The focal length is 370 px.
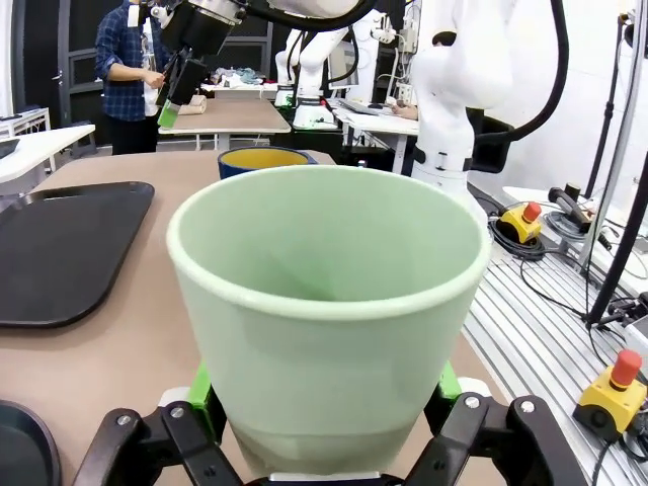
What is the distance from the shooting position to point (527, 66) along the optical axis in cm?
260.8

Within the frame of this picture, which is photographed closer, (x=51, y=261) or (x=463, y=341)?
(x=463, y=341)

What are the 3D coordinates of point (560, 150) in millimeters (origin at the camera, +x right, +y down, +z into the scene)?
(1800, -754, 2323)

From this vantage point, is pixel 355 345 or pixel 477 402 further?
pixel 477 402

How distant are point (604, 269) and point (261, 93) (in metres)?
3.05

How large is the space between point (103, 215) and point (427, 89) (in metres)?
0.60

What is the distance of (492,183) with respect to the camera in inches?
125.98

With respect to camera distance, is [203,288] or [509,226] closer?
[203,288]

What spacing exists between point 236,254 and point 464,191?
664 millimetres

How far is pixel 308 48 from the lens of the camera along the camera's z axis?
1502 mm

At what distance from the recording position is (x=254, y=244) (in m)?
0.12

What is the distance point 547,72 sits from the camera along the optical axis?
7.812 feet

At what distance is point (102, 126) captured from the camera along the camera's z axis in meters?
3.92

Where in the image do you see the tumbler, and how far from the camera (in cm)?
[261, 158], 31.0 cm

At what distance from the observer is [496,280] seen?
66.0cm

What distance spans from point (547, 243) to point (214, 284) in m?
0.95

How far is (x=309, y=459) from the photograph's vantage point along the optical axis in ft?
0.30

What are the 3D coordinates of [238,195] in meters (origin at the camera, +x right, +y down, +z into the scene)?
(-0.027, -0.017, 0.113)
